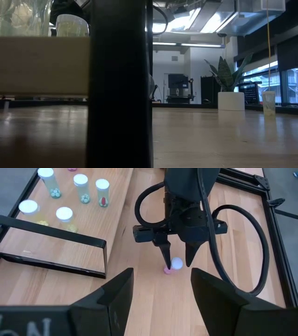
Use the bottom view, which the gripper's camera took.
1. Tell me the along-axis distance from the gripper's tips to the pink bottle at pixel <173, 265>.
About 0.197 metres along the axis.
